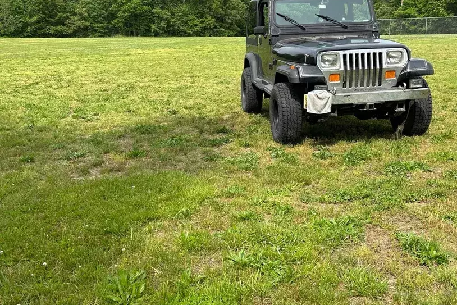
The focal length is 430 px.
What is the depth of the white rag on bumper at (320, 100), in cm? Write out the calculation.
Endpoints: (306, 101), (331, 101)
True size ~ 30.4 cm
Apparent size = 331 - 306 = 25 px
Distance from the camera = focal length * true size / apparent size = 430 * 30.4 / 25 = 522.9 cm
